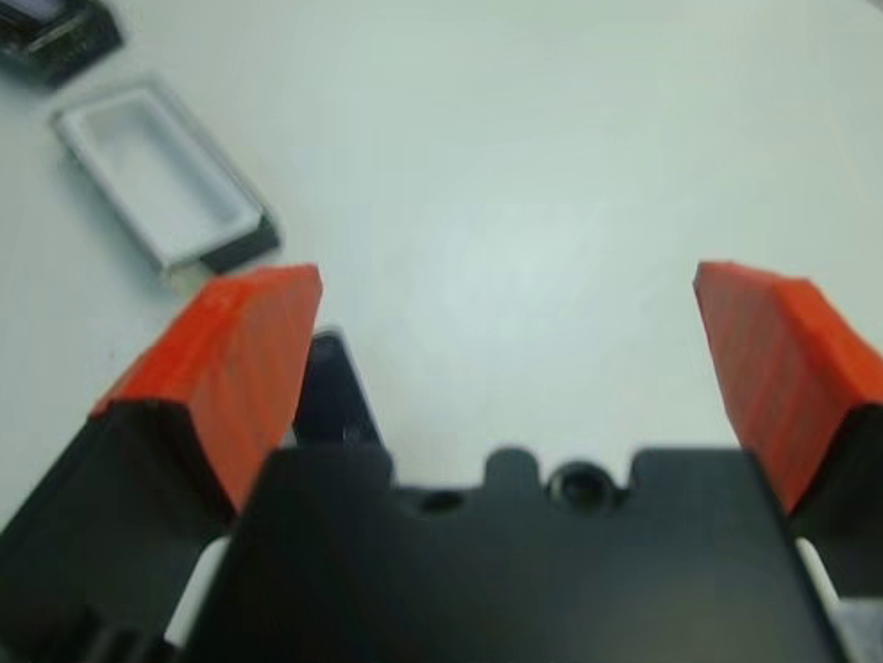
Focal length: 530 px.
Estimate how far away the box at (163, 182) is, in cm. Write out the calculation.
Actual span ≈ 4.9 cm
Endpoints: (119, 216), (214, 143)
Apparent span = sqrt((214 - 119)^2 + (216 - 143)^2) = 120 px
Depth = focal length * actual span / apparent span = 530 * 4.9 / 120 = 21.6 cm
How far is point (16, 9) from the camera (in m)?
0.244
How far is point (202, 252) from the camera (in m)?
0.207
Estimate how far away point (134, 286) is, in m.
0.216
